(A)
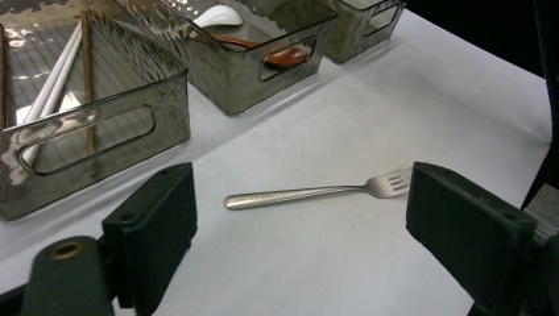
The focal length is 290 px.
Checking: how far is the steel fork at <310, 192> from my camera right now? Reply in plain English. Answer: Along the camera's viewing axis, the steel fork at <310, 192> is 254 mm out.
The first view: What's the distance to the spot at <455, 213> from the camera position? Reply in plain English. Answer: Relative to the camera, the spot at <455, 213> sits at a depth of 78 mm.
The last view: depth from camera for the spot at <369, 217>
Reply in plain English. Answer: In camera coordinates, the spot at <369, 217> has a depth of 252 mm.
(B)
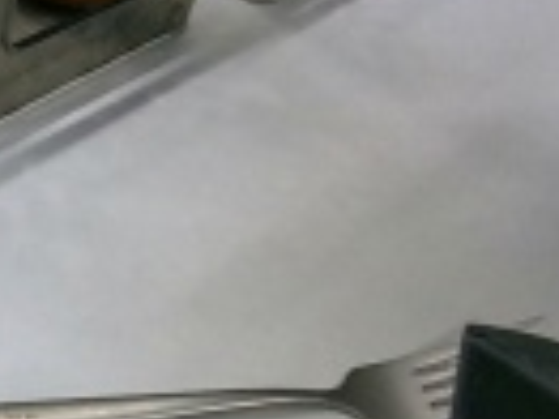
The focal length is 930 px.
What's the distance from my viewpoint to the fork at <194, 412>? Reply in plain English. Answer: The distance between the lens and the fork at <194, 412> is 257 mm.
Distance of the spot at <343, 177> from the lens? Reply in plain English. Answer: The scene depth at the spot at <343, 177> is 355 mm.
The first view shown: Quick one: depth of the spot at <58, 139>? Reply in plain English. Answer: The picture puts the spot at <58, 139> at a depth of 244 mm.
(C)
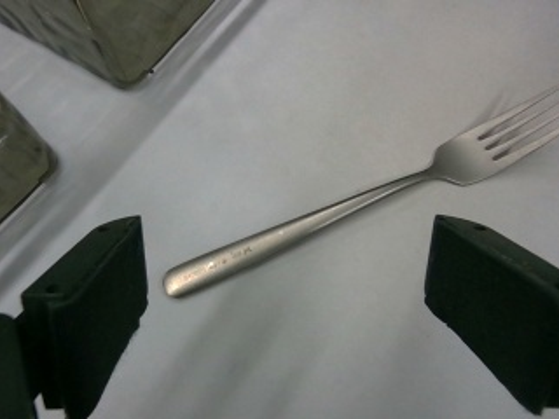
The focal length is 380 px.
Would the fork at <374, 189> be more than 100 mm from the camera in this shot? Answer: Yep
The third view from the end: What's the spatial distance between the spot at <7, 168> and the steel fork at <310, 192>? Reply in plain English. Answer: The spot at <7, 168> and the steel fork at <310, 192> are 209 mm apart.
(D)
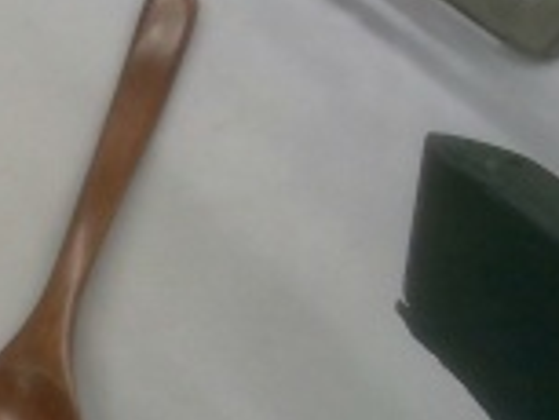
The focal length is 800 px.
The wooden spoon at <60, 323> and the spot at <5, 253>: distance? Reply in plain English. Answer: The segment joining the wooden spoon at <60, 323> and the spot at <5, 253> has a length of 29 mm.
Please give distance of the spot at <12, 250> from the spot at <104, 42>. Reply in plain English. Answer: Straight-line distance, the spot at <12, 250> to the spot at <104, 42>: 68 mm.
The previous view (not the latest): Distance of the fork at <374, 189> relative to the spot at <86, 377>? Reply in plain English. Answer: The Euclidean distance from the spot at <86, 377> to the fork at <374, 189> measures 139 mm.
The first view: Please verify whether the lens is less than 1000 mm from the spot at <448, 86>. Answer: Yep
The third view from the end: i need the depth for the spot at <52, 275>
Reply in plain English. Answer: The distance between the camera and the spot at <52, 275> comes out to 273 mm.
